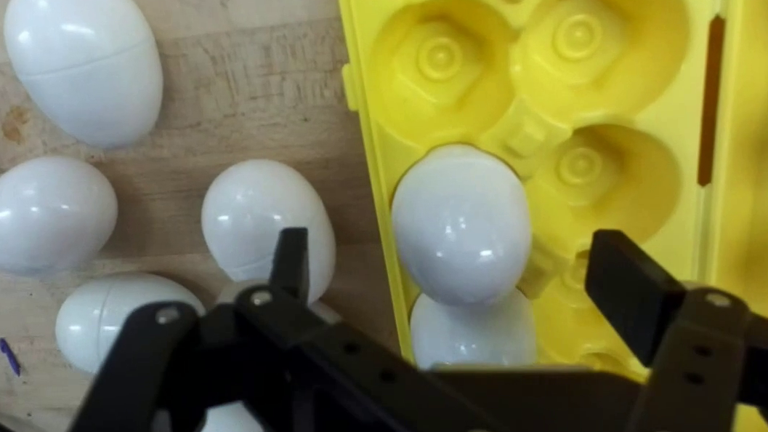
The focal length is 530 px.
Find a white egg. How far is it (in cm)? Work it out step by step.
Pixel: (45, 217)
Edge pixels: (30, 160), (57, 272)
Span in pixels = sqrt((57 - 30)**2 + (272 - 160)**2) = 115 px
True span ~ 4.5 cm
Distance from the camera = focal length * true span / span in pixels = 530 * 4.5 / 115 = 20.7 cm
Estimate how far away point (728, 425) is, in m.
0.073
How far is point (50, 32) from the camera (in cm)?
16.4
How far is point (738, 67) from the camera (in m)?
0.154
